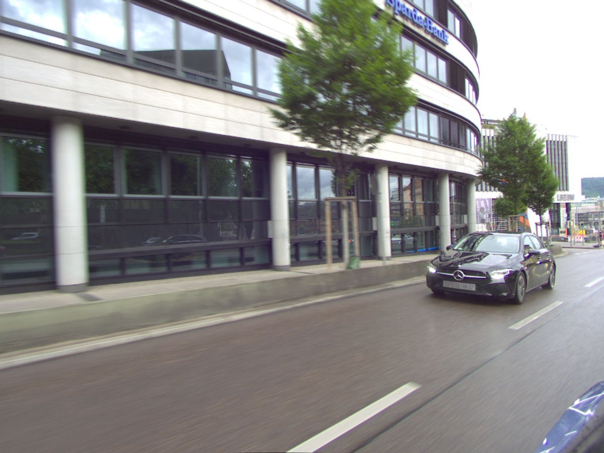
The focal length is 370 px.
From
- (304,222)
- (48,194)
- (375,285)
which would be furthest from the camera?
(304,222)

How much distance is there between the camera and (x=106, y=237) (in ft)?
35.2

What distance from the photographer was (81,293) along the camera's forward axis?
894 cm

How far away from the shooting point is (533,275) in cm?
818

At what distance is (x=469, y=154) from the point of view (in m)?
26.6

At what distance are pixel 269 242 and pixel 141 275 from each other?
5127mm

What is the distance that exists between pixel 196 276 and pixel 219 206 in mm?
2701

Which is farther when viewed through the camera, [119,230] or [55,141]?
[119,230]

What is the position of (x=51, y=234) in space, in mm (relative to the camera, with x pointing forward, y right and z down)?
(9738, -6769, 226)

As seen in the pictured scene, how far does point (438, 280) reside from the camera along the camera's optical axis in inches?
317

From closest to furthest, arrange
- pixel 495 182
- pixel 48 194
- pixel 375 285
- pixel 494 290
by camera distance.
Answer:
pixel 494 290 → pixel 375 285 → pixel 48 194 → pixel 495 182

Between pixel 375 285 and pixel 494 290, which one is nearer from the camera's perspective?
pixel 494 290

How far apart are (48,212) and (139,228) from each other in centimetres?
250

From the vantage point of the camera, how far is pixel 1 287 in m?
8.92

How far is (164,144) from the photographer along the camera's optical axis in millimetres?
11892

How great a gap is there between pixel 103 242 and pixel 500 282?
33.9 ft

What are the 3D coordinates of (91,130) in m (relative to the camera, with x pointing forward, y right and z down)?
(10.23, -5.96, -2.63)

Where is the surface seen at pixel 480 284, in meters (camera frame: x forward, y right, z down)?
(7.56, 3.47, 1.09)

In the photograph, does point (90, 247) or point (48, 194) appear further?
point (90, 247)

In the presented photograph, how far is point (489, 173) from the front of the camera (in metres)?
20.8

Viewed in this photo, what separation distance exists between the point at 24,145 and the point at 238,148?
722cm

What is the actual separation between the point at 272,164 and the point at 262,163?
968 millimetres

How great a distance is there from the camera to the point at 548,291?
29.7 feet
